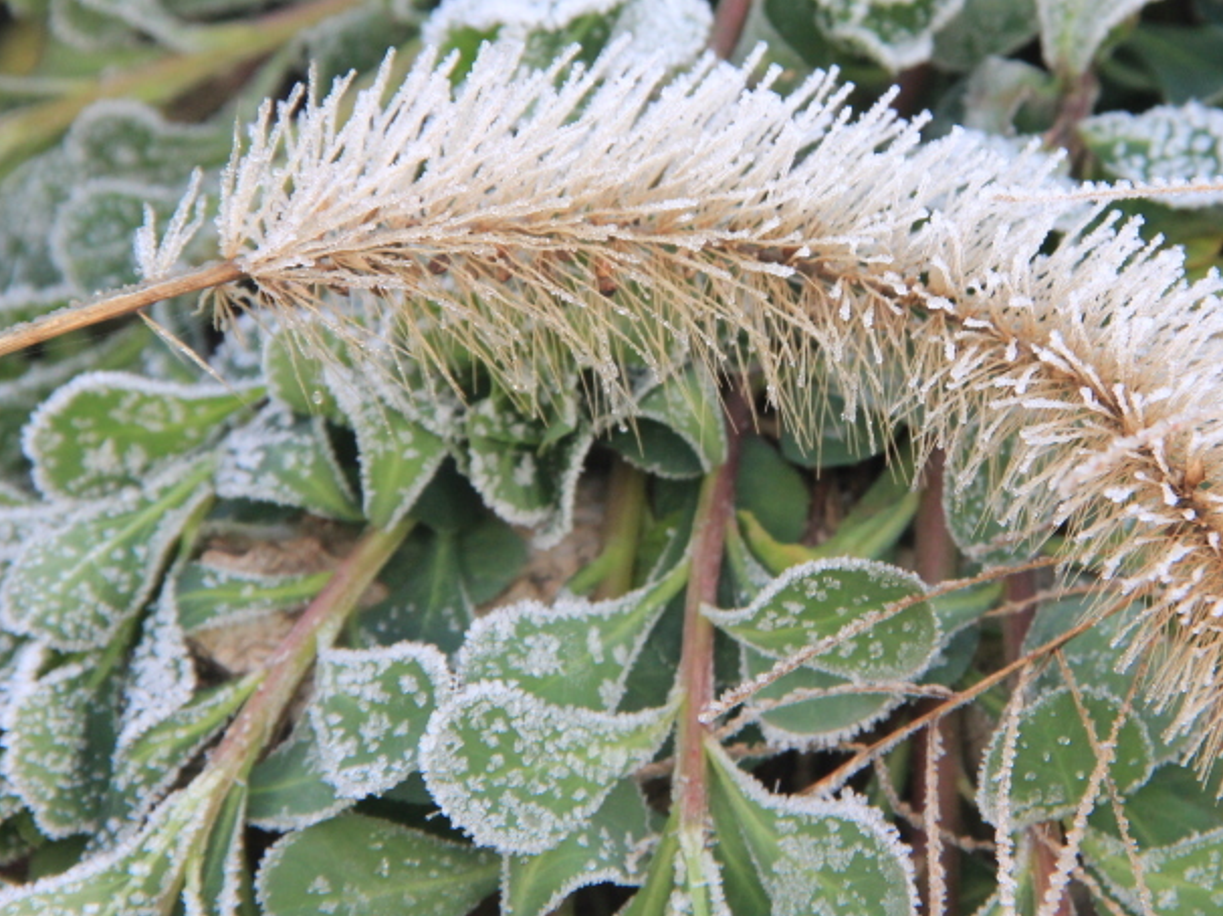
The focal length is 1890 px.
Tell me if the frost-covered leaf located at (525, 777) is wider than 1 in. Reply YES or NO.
NO.

